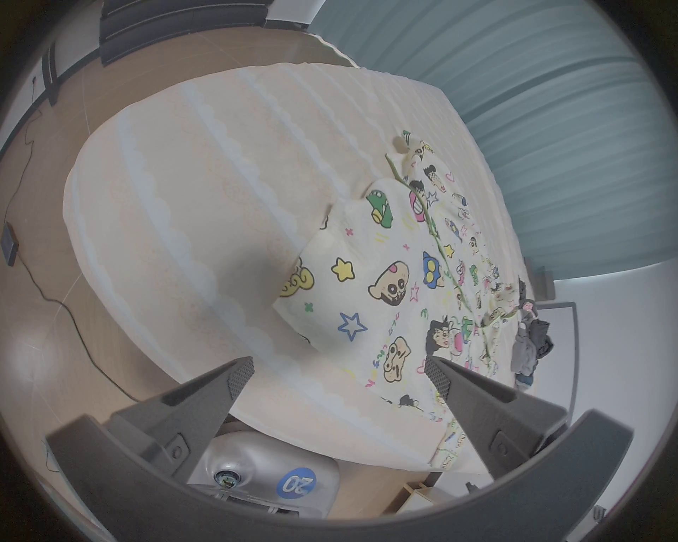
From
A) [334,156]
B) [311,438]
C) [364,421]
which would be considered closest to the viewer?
[311,438]

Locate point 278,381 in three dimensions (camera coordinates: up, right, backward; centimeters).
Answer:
(-8.5, -4.6, -12.5)

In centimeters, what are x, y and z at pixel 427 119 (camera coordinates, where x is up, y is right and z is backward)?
(45.0, 26.4, -40.7)

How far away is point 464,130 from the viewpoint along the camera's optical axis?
66.2 cm

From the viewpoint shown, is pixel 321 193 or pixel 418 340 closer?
pixel 321 193

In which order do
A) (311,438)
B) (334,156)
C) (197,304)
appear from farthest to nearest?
(334,156) → (311,438) → (197,304)

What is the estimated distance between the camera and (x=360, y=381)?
15.9cm

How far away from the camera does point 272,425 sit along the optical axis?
0.386ft

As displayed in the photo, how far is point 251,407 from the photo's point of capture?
0.114 m

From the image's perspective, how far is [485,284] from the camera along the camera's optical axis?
356 mm

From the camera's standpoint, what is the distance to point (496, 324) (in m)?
0.360

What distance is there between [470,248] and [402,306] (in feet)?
0.857

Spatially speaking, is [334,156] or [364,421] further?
[334,156]

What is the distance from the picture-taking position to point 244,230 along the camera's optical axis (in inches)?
5.07

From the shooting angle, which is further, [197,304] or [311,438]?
[311,438]

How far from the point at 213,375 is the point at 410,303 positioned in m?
0.192

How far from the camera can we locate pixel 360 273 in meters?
0.165

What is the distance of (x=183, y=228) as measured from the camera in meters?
0.104

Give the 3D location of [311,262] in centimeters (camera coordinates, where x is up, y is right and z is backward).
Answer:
(0.7, -2.3, -15.2)

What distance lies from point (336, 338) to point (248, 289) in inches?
3.25

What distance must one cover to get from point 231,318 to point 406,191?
0.227m

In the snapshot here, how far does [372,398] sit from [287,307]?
13.0 centimetres

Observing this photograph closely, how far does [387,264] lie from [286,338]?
0.380 ft
